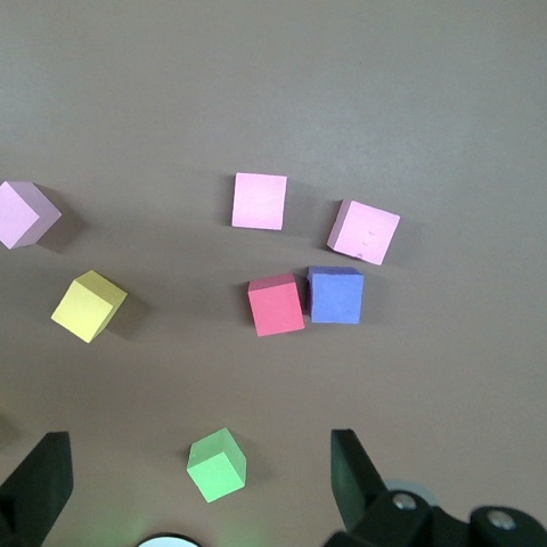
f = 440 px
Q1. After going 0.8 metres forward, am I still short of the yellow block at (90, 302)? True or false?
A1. False.

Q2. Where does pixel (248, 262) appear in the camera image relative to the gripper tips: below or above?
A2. Above.

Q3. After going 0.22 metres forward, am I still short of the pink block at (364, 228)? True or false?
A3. True.

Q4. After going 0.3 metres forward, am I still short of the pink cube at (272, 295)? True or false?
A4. True.

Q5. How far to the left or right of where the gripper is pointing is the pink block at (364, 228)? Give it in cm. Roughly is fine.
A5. Right: 17 centimetres.

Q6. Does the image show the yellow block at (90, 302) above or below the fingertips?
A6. Above.

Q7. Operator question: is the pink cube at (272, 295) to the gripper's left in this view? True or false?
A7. False.

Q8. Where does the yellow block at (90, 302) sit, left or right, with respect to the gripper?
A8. Left.

